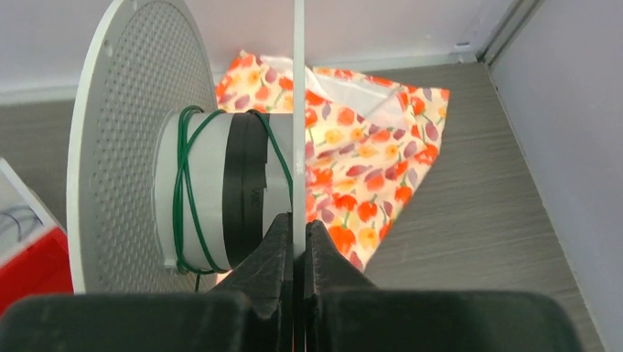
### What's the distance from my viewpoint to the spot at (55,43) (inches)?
22.0in

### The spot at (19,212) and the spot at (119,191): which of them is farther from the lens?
the spot at (19,212)

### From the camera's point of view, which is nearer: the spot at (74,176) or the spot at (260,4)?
the spot at (74,176)

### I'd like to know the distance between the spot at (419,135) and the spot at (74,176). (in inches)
21.6in

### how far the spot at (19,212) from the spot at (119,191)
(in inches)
19.8in

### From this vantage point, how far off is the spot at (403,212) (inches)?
23.0in

